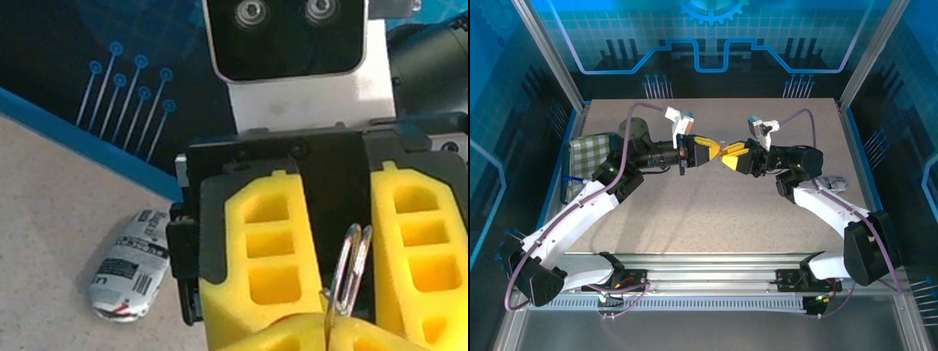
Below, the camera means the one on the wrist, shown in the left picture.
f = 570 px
To fit around the small crumpled grey packet at (130,266), the fingers should spread 6 cm.
